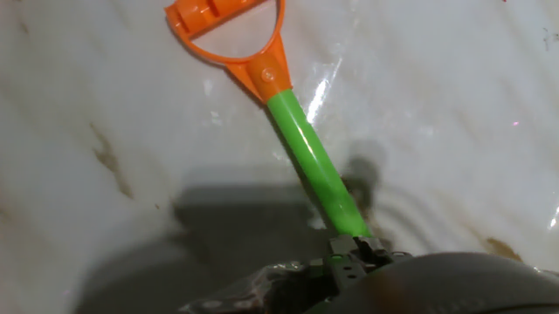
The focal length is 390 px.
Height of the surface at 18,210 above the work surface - 0.000 m
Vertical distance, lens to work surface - 0.276 m
